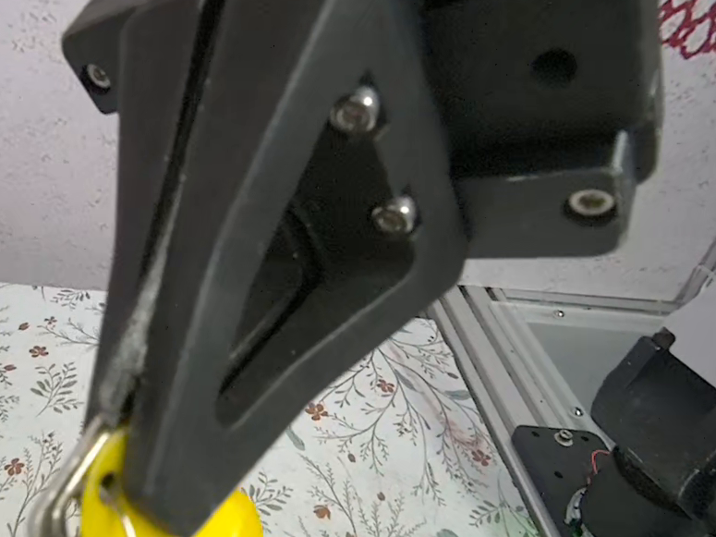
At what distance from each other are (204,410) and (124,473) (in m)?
0.014

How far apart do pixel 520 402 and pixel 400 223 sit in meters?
0.525

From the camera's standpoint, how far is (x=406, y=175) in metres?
0.113

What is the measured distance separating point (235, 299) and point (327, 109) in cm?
2.9

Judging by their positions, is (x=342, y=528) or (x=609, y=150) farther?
(x=342, y=528)

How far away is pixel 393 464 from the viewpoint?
20.08 inches

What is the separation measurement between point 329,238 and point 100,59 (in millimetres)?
60

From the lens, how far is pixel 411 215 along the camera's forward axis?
11.5 cm

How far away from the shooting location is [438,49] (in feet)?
0.376

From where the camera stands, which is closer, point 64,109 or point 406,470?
point 406,470

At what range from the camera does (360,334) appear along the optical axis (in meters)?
0.114

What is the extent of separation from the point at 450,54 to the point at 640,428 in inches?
14.37

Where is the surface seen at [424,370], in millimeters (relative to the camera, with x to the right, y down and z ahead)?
(55, 90, 621)

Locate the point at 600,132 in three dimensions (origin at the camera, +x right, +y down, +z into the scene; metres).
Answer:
(0.037, -0.020, 0.121)

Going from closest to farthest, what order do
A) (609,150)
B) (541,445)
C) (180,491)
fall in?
(180,491) < (609,150) < (541,445)

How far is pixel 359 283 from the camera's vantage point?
0.120 m

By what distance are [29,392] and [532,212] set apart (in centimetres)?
45.6

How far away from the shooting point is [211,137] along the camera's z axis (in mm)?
90

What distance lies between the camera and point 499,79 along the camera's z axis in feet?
0.381

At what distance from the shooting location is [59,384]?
1.560 ft

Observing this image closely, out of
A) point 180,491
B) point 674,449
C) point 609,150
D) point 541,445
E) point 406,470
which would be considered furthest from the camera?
point 541,445

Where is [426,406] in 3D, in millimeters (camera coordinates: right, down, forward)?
(53, 113, 577)

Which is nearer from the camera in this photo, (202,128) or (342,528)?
(202,128)
